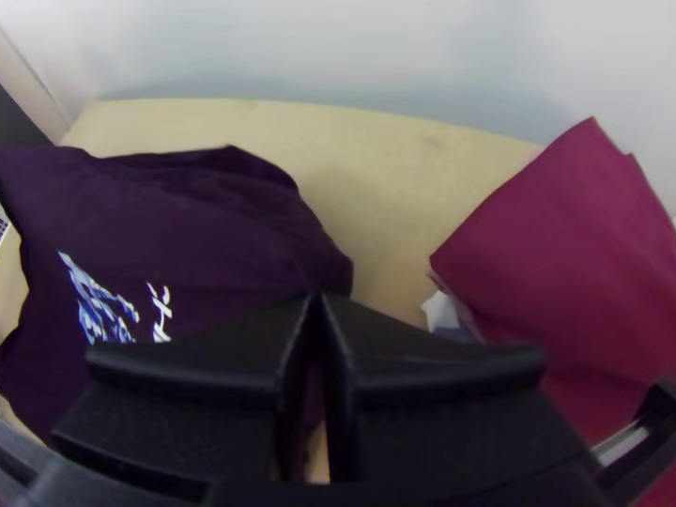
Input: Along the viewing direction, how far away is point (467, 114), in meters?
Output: 0.440 meters
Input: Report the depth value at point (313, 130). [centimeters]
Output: 44.2 centimeters
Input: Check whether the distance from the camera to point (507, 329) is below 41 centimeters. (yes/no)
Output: Yes
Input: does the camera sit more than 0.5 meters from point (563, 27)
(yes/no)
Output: No
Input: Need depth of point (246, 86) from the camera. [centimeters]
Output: 51.8 centimeters
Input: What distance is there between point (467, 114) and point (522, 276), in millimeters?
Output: 364 millimeters
